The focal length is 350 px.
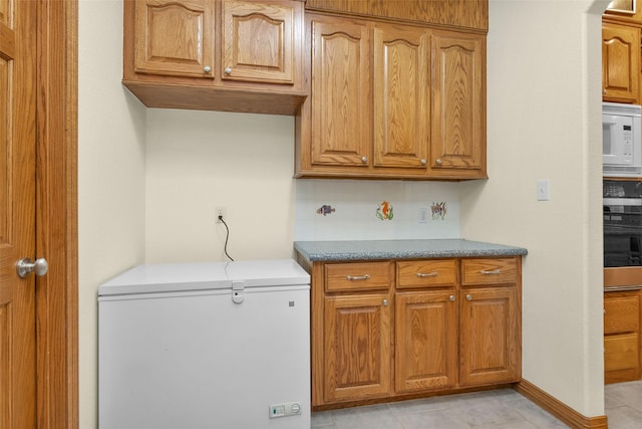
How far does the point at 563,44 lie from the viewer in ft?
5.71

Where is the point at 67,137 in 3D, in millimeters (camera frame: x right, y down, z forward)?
(-867, -265, 1192)

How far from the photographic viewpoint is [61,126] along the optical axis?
1.18 metres

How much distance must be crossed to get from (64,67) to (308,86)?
1.14 metres

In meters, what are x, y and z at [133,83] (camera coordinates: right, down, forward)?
(-0.93, -0.65, 1.74)

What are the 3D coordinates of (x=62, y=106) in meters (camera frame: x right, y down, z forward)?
(-0.88, -0.36, 1.18)

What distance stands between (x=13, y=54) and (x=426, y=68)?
1989 mm

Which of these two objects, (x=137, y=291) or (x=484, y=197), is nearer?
(x=137, y=291)

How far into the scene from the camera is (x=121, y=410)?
1.45 metres

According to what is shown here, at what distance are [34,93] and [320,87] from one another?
134cm

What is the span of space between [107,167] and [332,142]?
116 centimetres

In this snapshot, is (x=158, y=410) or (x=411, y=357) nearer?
(x=158, y=410)

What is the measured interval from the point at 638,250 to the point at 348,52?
207 centimetres

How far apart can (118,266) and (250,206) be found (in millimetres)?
832

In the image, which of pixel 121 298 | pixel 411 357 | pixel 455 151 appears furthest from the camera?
pixel 455 151

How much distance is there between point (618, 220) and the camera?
2023 mm

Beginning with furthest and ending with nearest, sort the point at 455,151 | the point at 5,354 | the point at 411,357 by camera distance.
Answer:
the point at 455,151
the point at 411,357
the point at 5,354

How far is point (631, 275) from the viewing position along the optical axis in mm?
2039

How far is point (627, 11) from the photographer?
2062 millimetres

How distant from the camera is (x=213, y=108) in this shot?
84.7 inches

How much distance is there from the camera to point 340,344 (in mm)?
1813

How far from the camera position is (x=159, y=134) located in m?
2.15

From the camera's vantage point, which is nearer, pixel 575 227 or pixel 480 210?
pixel 575 227
